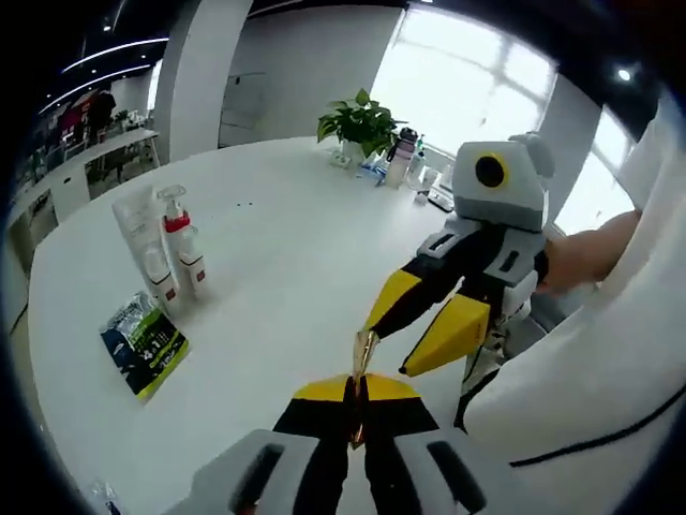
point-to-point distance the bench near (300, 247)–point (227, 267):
0.152 meters
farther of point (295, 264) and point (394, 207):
point (394, 207)
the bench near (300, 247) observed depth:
0.443 meters
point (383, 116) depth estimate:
0.800 meters
